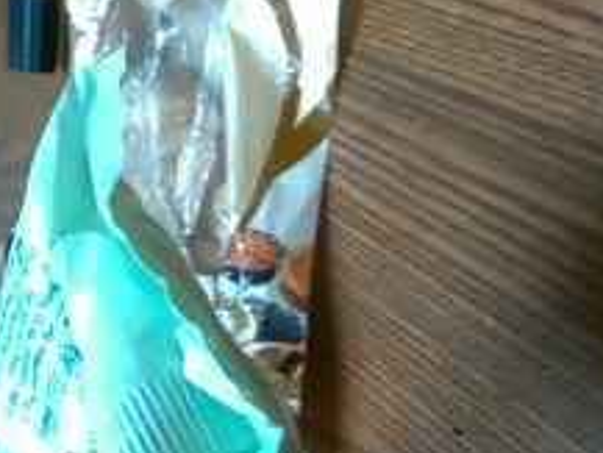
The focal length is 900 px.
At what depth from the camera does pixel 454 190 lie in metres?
0.196

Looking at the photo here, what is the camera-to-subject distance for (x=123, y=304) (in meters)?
0.091

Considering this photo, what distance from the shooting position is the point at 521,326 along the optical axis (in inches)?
7.33

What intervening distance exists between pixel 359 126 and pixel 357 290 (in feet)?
0.131

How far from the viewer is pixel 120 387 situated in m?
0.086

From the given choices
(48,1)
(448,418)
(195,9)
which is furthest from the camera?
(48,1)

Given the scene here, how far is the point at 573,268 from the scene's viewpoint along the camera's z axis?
0.175 m

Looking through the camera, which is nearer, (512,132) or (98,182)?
(98,182)

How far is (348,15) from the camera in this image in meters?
0.214

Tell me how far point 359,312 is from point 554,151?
2.71 inches

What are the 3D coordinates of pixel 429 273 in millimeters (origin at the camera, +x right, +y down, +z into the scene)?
(28, 10, 204)

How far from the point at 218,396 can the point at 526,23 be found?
0.386 feet

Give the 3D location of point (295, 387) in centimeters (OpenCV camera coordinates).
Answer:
(-0.2, 3.9, 22.2)

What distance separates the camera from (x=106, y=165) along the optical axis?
0.333 feet

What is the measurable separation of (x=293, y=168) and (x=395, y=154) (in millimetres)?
29

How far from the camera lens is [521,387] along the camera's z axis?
188 mm

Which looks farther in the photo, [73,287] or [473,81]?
[473,81]

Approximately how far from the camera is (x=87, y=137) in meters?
0.104

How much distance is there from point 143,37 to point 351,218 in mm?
75

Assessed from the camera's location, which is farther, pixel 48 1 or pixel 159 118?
pixel 48 1

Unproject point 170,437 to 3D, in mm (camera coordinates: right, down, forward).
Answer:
(-12, 20, 83)

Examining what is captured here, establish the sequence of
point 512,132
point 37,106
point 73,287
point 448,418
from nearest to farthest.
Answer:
point 73,287
point 512,132
point 448,418
point 37,106

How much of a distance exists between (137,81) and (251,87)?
39mm
